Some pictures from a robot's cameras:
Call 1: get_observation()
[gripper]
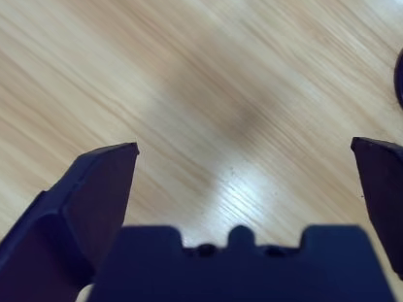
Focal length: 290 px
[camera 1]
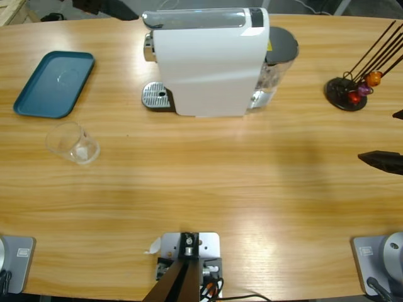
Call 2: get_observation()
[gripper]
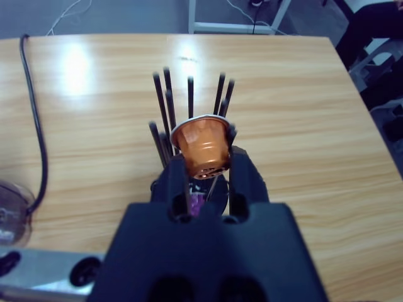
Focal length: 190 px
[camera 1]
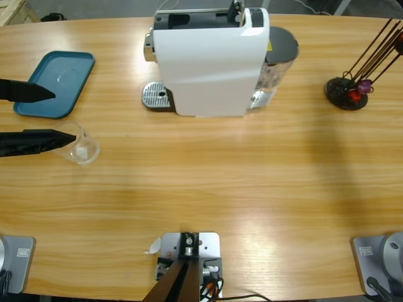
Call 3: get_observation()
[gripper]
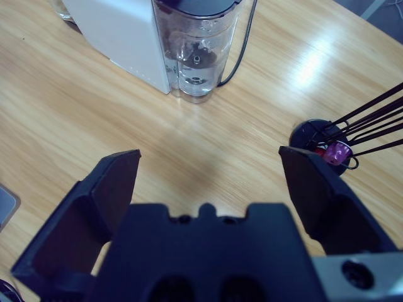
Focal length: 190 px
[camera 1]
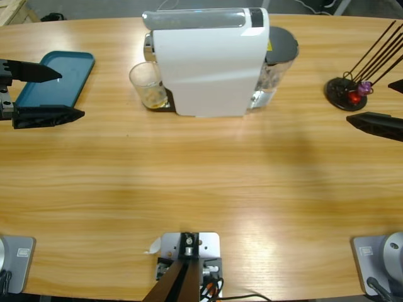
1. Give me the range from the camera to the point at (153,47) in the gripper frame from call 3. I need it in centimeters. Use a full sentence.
The camera is separated from the point at (153,47) in the gripper frame from call 3 by 22.9 cm.
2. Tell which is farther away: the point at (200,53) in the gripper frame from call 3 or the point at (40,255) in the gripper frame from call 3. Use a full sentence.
Comparing the point at (40,255) in the gripper frame from call 3 and the point at (200,53) in the gripper frame from call 3, the more distant object is the point at (200,53) in the gripper frame from call 3.
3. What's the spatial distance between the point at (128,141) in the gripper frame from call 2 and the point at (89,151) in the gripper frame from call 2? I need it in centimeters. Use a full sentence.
The point at (128,141) in the gripper frame from call 2 and the point at (89,151) in the gripper frame from call 2 sit about 6.0 cm from each other.
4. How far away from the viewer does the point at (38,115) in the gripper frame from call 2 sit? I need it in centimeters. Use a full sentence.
The point at (38,115) in the gripper frame from call 2 sits 29.8 cm from the camera.
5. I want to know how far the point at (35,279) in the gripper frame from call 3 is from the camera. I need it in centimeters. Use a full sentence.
The point at (35,279) in the gripper frame from call 3 appears at a camera distance of 4.7 cm.
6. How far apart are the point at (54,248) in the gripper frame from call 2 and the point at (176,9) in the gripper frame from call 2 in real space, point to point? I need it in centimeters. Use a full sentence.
A straight line from the point at (54,248) in the gripper frame from call 2 to the point at (176,9) in the gripper frame from call 2 would be 199.6 cm long.
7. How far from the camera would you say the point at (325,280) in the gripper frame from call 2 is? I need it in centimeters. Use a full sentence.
The camera is separated from the point at (325,280) in the gripper frame from call 2 by 26.3 cm.
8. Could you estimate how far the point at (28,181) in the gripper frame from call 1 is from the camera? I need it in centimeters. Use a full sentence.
Measured from the camera, the point at (28,181) in the gripper frame from call 1 is 29.0 cm away.
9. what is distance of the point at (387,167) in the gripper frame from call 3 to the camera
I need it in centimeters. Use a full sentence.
The camera is separated from the point at (387,167) in the gripper frame from call 3 by 34.2 cm.
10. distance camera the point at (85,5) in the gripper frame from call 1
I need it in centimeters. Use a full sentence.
The camera sees the point at (85,5) in the gripper frame from call 1 at a depth of 29.0 cm.
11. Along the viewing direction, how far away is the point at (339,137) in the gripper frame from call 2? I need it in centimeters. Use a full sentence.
The z-distance from the camera to the point at (339,137) in the gripper frame from call 2 is 36.3 cm.
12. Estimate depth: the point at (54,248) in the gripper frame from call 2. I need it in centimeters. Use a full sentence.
The range from the camera to the point at (54,248) in the gripper frame from call 2 is 23.9 cm.
